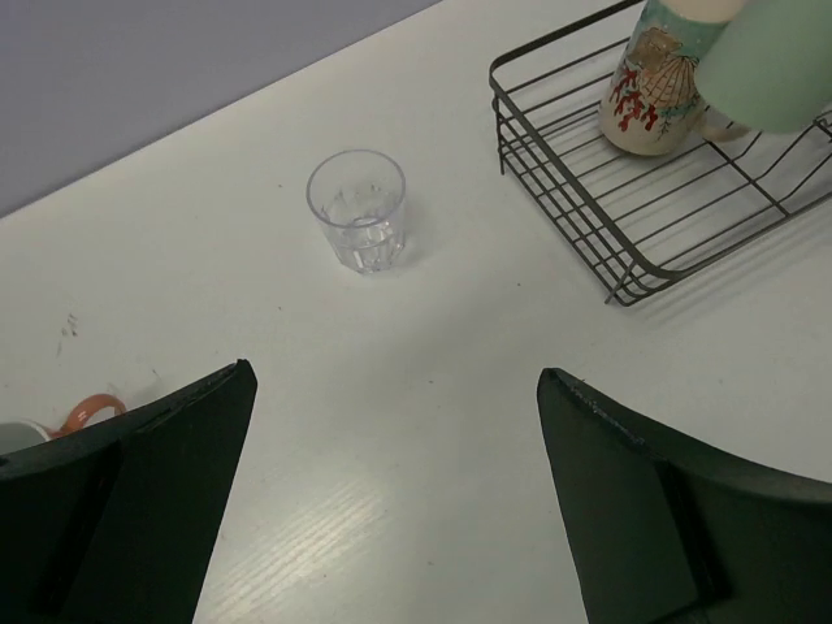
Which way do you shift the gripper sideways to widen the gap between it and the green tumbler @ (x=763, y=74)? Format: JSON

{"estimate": "left"}

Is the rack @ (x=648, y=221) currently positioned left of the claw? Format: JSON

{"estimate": false}

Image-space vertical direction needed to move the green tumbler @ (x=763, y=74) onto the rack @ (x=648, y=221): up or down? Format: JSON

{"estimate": "down"}

